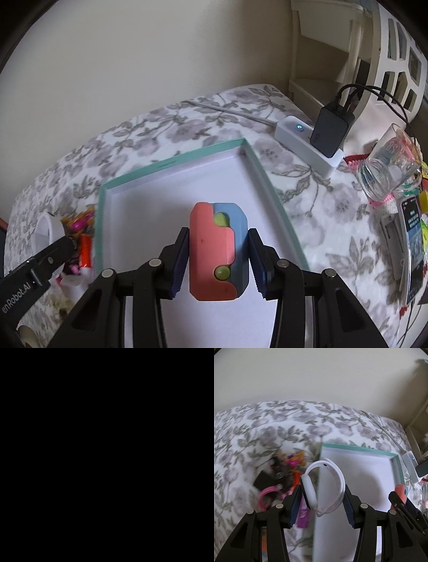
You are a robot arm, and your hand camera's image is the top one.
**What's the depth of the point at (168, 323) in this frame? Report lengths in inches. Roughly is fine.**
5in

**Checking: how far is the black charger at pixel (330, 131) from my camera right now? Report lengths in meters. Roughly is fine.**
0.16m

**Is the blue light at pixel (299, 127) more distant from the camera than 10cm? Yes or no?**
Yes

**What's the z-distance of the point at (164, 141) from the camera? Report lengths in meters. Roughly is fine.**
0.29m

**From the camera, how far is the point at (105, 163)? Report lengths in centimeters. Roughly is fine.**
28cm

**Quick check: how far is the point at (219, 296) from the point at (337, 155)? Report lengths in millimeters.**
235mm

